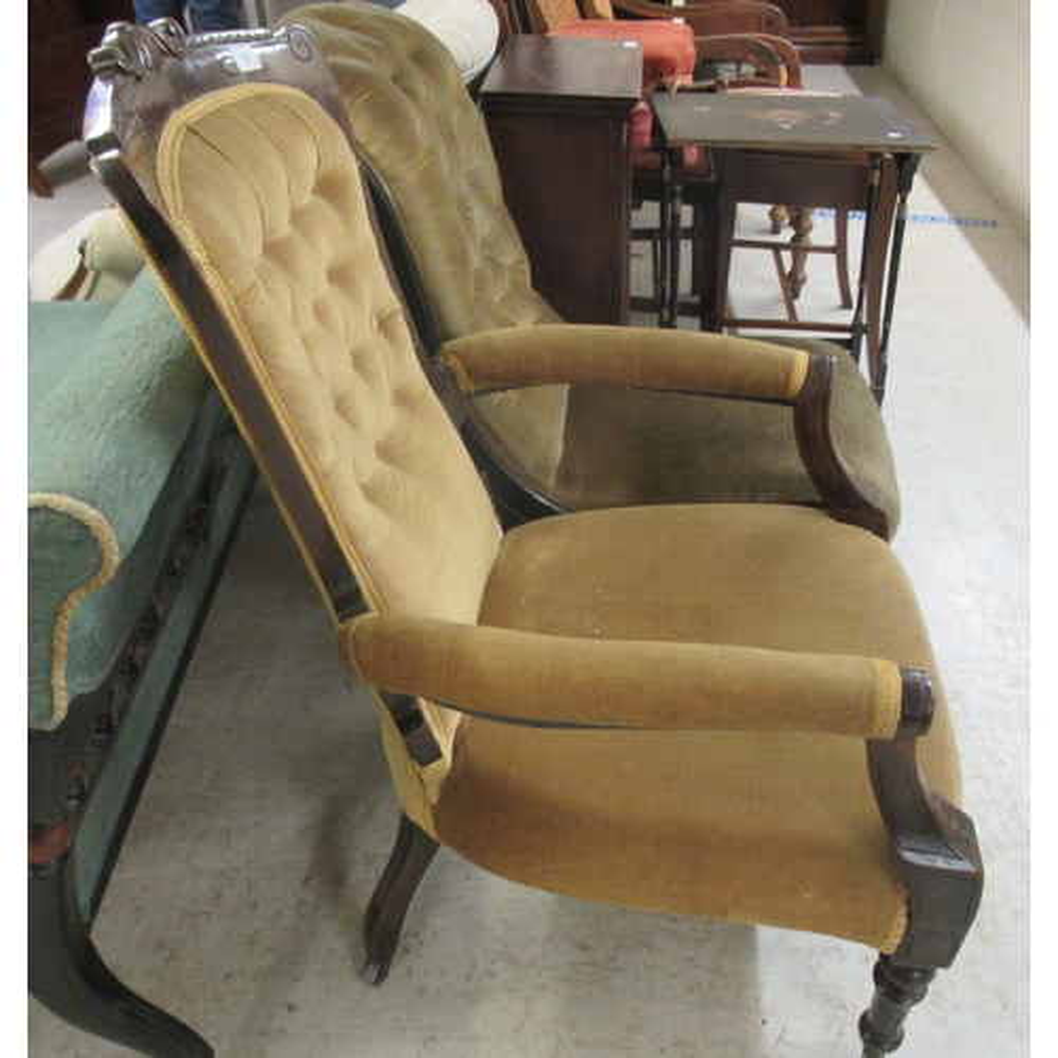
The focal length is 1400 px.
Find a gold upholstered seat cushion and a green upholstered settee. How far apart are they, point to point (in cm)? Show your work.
Gold upholstered seat cushion: pixel (697, 781), depth ≈ 135.4 cm
Green upholstered settee: pixel (111, 612), depth ≈ 133.7 cm
Offset in the image plane ≈ 58.4 cm
Depth offset = 135.4 - 133.7 = 1.7 cm
Straight-line distance = √(offset in the image plane² + depth offset²) = √(58.4² + 1.7²) = 58.4 cm
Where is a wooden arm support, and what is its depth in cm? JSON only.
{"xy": [925, 838], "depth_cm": 128.0}
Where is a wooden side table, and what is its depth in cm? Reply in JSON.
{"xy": [767, 178], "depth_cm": 252.8}
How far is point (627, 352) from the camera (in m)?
1.705
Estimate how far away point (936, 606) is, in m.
2.201
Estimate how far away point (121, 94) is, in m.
1.172
